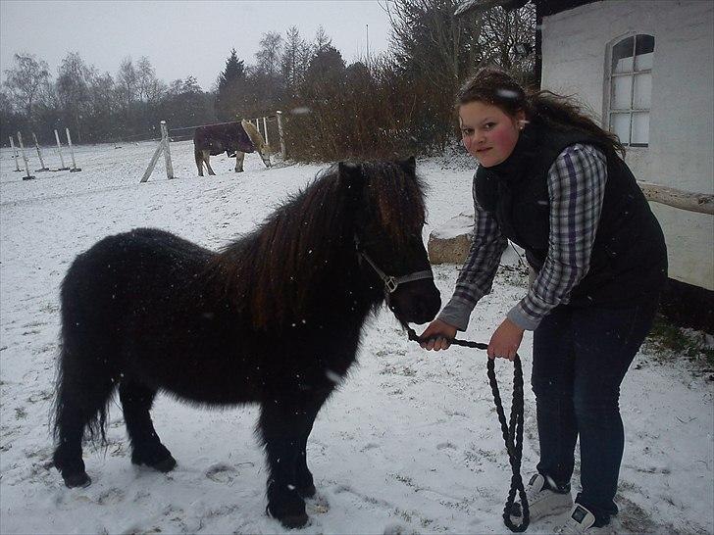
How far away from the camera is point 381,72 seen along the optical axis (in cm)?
1457

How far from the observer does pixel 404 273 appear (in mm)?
1893

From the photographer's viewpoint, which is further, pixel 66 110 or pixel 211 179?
pixel 66 110

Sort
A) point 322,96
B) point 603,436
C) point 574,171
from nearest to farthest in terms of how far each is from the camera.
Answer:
point 574,171 → point 603,436 → point 322,96

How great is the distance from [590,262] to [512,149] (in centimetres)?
57

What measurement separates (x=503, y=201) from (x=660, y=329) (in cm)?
357

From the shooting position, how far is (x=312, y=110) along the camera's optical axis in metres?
14.9

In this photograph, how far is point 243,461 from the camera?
9.85 ft

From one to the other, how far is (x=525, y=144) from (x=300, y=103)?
49.7 ft

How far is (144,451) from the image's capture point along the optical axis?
2900mm

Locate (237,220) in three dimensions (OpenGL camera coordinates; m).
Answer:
(-2.42, 0.95, -9.31)

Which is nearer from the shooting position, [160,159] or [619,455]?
[619,455]

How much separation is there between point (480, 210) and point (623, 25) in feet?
14.7

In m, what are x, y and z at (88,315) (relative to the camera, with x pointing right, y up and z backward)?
(-1.52, -0.27, -2.60)

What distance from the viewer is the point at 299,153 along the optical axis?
15516mm

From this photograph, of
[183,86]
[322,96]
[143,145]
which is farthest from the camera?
[183,86]

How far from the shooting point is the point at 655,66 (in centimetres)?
478

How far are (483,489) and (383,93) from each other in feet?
41.3

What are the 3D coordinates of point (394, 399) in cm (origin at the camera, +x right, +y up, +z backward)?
(30, -105, -364)

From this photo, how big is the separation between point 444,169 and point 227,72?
154 feet

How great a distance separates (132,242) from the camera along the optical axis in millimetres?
2699

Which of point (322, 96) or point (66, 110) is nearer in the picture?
point (322, 96)

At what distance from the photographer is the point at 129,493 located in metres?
2.73
